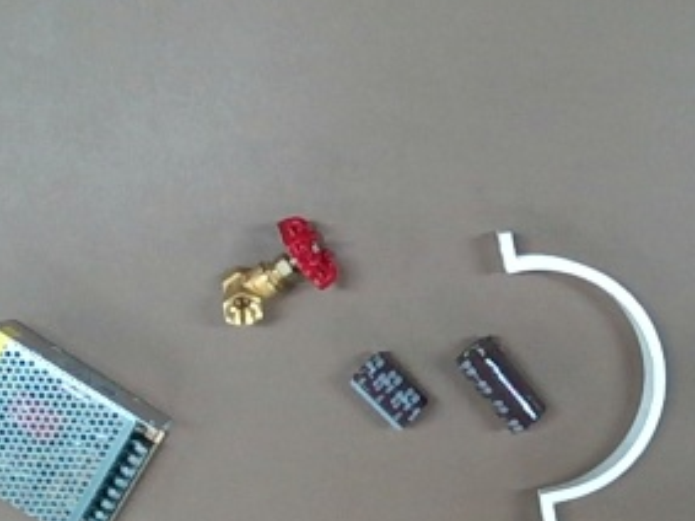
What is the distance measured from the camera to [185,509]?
651 millimetres

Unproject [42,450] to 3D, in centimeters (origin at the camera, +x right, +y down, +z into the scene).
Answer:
(-20.3, 12.7, 62.6)

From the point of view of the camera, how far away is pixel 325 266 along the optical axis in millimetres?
604

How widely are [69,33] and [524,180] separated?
0.310 m

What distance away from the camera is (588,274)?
60.5cm

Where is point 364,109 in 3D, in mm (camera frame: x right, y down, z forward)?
(11, -95, 633)

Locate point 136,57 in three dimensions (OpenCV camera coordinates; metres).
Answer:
(-0.137, -0.129, 0.641)

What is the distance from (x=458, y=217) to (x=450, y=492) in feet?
0.611

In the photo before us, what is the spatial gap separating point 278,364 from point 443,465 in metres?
0.132

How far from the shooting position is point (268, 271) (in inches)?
24.07

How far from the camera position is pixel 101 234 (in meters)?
0.647

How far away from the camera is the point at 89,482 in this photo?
24.73 inches

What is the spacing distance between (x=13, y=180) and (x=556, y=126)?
35.9 centimetres

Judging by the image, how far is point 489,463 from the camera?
25.08 inches

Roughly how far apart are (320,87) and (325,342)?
0.166 m

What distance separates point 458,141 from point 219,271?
7.02 inches

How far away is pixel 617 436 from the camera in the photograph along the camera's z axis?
630mm

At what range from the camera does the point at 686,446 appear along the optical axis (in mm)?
628
